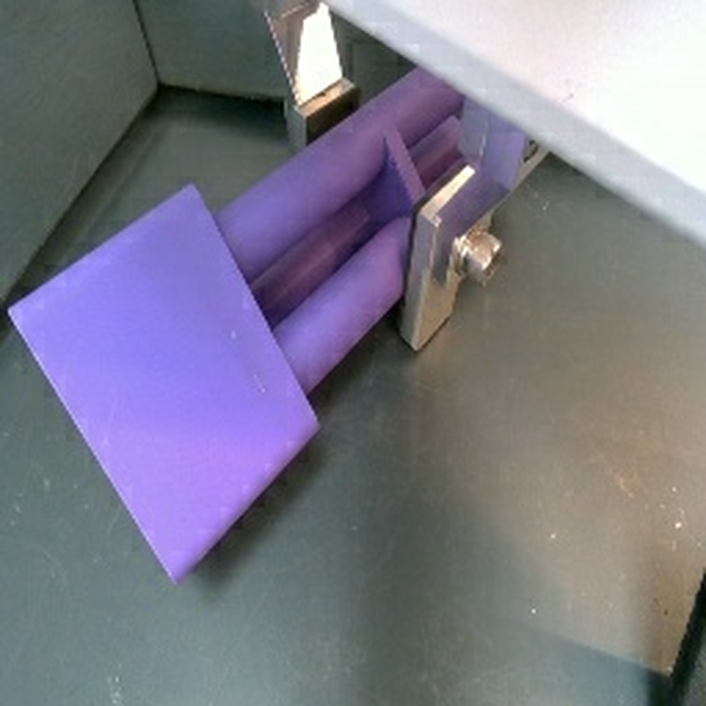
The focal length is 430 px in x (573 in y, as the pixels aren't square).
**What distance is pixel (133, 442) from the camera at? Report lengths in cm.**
It's 9.6 cm away.

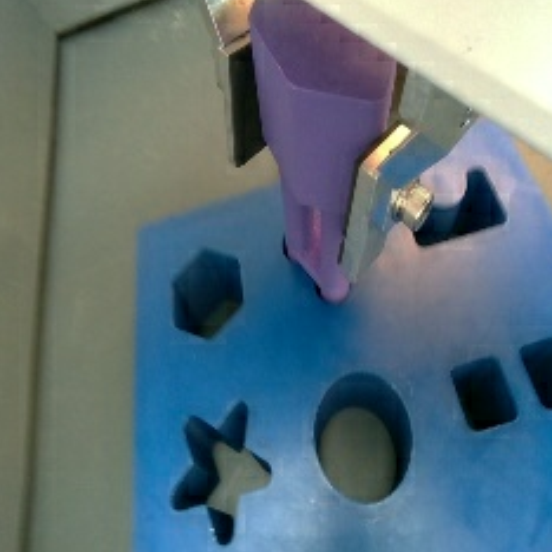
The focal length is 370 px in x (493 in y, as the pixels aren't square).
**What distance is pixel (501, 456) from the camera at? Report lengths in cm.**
It's 15.5 cm away.

